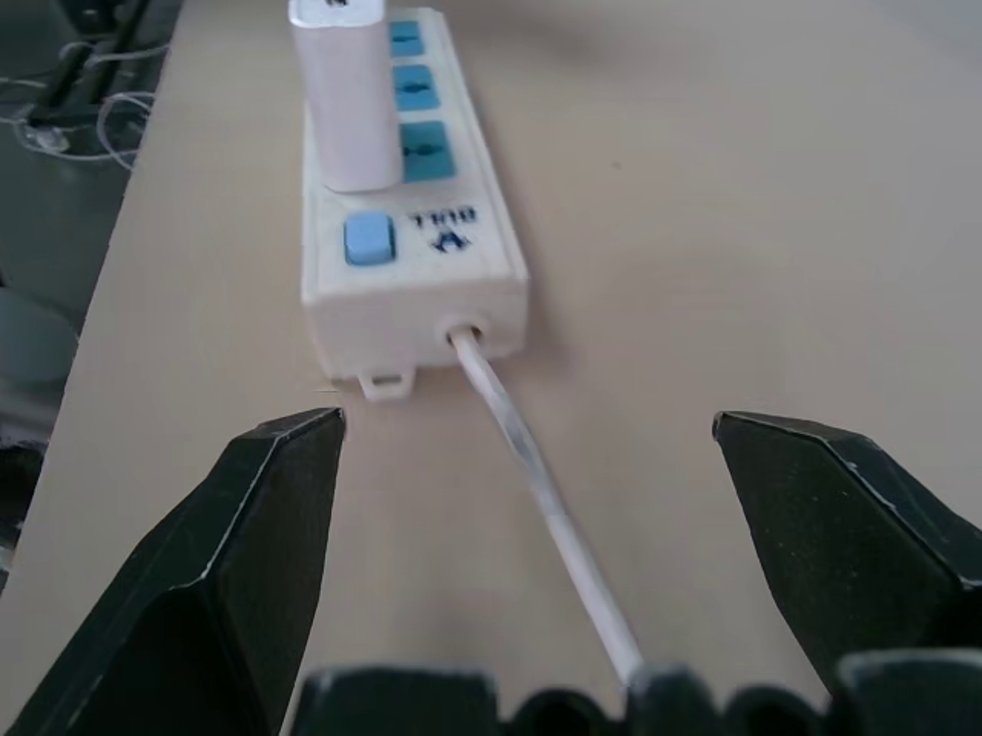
The span of the blue switch seen at 365,239 from edge to edge is 1.4 cm.
The blue switch seen at 365,239 appears at a camera distance of 16.4 cm.
